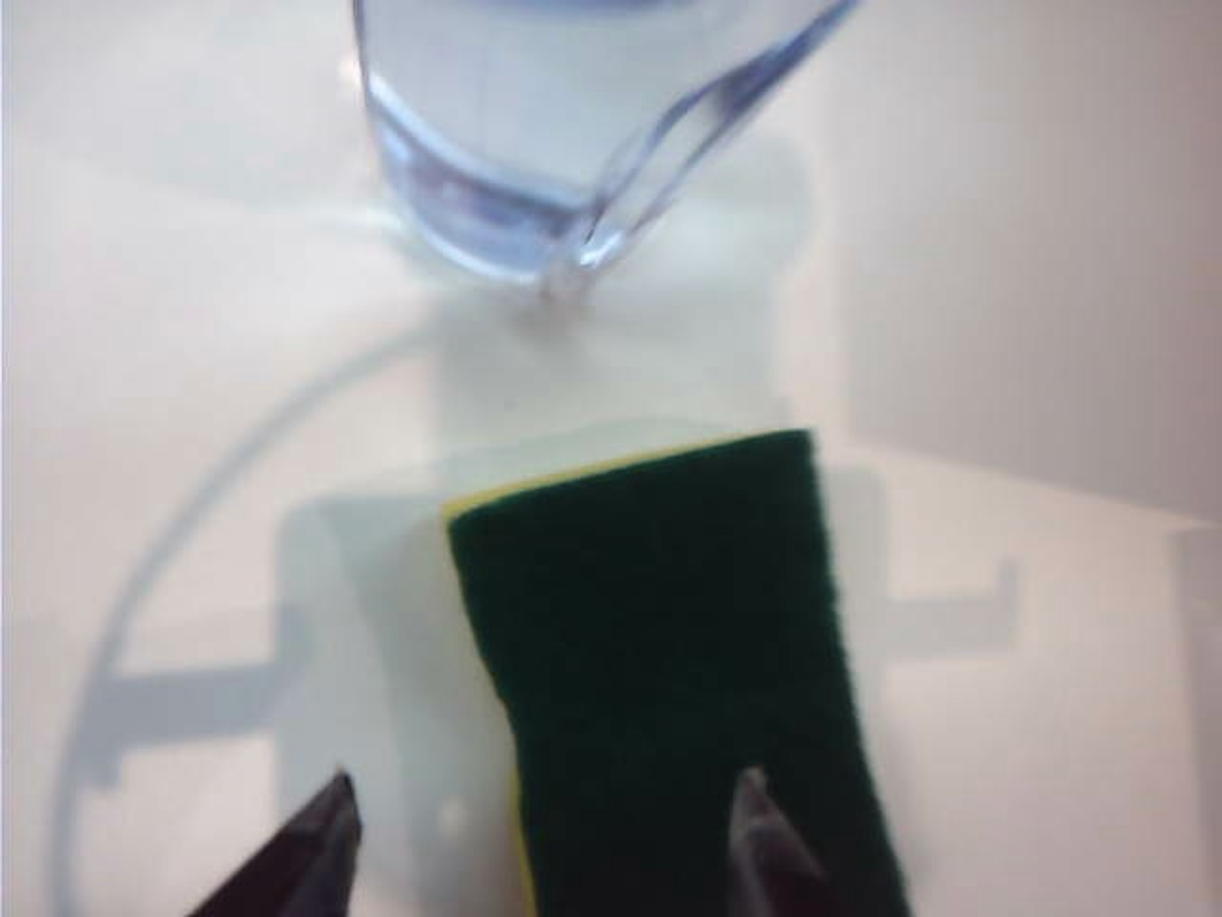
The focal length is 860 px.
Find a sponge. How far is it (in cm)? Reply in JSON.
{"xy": [652, 600], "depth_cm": 15.8}
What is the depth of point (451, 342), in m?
0.165
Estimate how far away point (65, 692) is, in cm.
15.2
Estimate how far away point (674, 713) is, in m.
0.163
